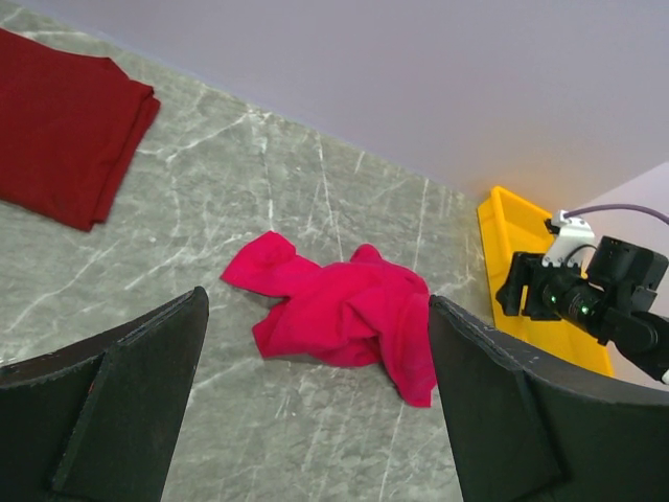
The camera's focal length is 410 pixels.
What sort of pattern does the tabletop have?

It has a marble-like pattern with pale veins running across a grey-green background.

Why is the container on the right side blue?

It isn't blue; the container on the right is yellow.

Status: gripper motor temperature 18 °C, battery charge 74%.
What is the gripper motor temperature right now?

The gripper motor temperature is 18 °C.

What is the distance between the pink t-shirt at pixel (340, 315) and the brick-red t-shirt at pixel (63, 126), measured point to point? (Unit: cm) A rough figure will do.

37

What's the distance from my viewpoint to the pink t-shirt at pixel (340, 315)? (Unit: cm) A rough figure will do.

48

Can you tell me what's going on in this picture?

Two dark gripper fingers hover over a grey-green marbled surface with a crumpled pinkish-red cloth between them, a folded dark red cloth at the upper left, and a yellow container with another black gripper over it at the right.

